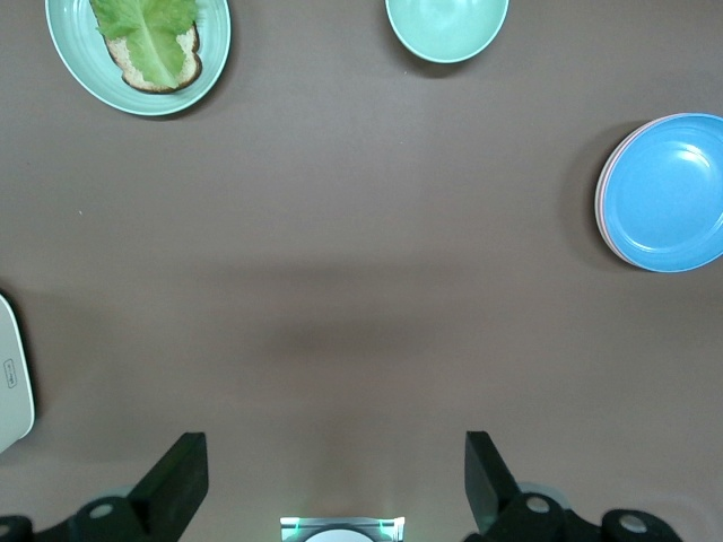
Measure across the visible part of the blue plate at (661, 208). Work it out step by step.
True span: about 19.7 cm
Opposite edges: (661, 119), (661, 271)
Span in pixels = 271 - 119 = 152 px
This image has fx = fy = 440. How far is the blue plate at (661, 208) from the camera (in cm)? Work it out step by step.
Distance from the camera = focal length * true span / span in pixels = 440 * 19.7 / 152 = 57.0 cm
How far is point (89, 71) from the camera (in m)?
0.506
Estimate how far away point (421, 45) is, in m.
0.499
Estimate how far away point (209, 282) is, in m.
0.585
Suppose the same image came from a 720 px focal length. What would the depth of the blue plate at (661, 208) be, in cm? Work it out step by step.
Distance from the camera = focal length * true span / span in pixels = 720 * 19.7 / 152 = 93.3 cm
